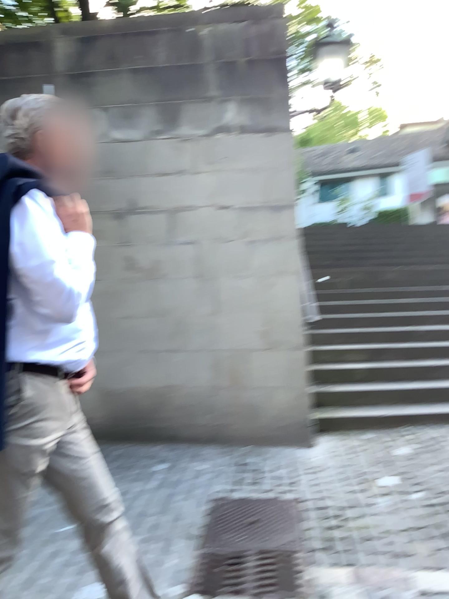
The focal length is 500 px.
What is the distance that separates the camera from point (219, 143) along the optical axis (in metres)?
4.00

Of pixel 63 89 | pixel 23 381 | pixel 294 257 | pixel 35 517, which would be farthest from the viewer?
pixel 63 89

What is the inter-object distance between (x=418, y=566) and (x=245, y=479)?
1.21 meters

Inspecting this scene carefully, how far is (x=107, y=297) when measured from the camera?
161 inches

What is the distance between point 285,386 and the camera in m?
3.88

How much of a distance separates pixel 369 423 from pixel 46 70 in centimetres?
405

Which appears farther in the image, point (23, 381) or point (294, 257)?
point (294, 257)

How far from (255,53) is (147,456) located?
3215 mm

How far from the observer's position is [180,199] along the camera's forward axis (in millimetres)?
4023

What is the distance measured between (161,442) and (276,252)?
176 cm

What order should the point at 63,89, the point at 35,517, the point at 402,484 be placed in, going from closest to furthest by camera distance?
the point at 35,517 → the point at 402,484 → the point at 63,89

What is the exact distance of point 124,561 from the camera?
162 cm

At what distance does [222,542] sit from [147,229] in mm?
2445

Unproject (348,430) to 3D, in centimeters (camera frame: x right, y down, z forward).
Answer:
(104, 114, 413)

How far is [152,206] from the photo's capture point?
4.05 meters

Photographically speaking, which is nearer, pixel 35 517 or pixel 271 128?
pixel 35 517

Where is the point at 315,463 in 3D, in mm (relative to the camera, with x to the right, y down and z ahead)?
(643, 1187, 3465)

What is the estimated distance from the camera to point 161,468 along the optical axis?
3.40 m

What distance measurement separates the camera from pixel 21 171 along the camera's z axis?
1354 millimetres

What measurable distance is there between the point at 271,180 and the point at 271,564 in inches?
107

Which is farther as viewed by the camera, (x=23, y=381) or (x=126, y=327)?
(x=126, y=327)

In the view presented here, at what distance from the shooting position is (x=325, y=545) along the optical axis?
2.43 metres

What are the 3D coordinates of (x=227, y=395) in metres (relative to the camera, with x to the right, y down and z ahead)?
(0.03, 0.81, 3.94)
